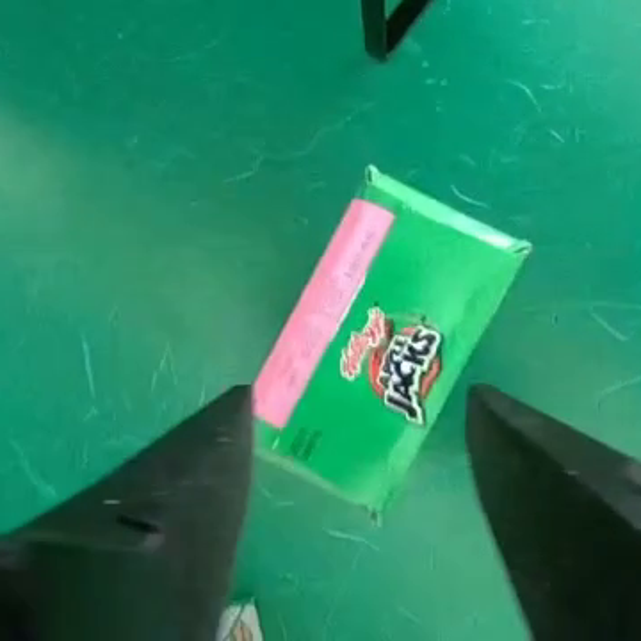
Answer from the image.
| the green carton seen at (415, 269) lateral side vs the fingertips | Right. |
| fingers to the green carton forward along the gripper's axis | 3.3 centimetres. |
